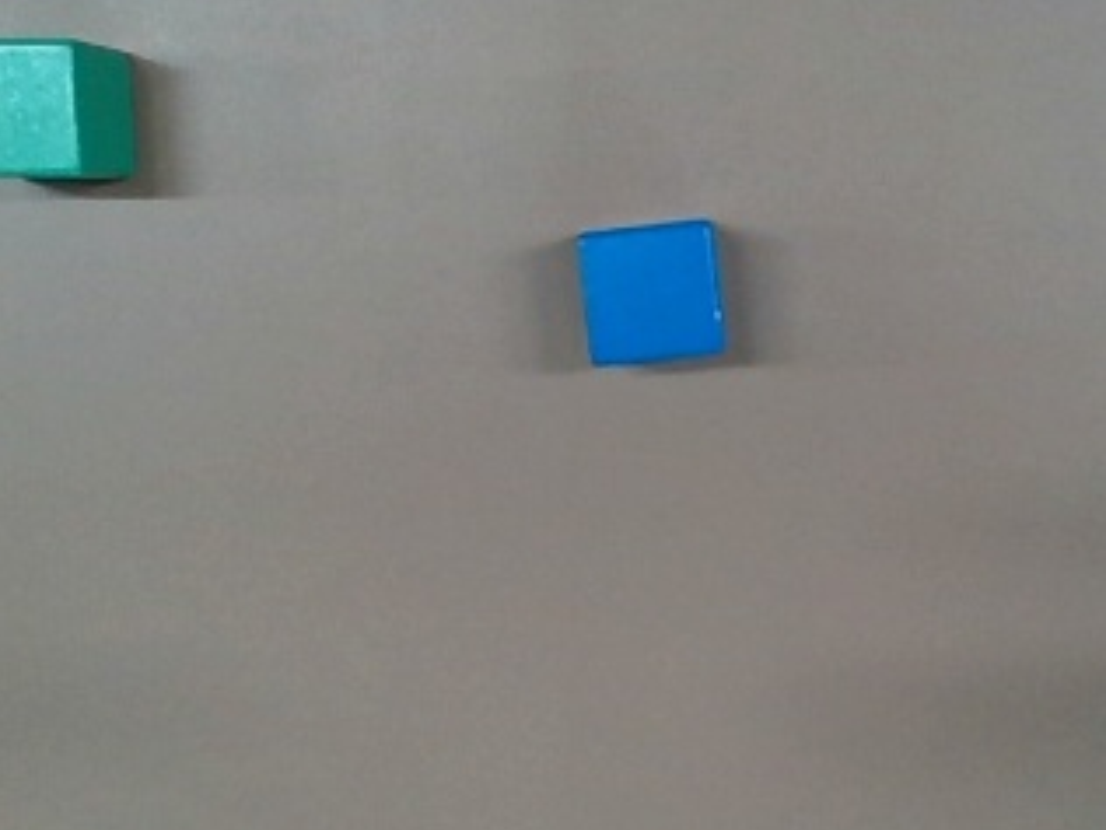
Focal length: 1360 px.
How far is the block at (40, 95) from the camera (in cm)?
49.5
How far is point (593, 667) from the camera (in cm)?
57.9
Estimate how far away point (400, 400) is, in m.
0.561
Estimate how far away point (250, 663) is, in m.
0.584
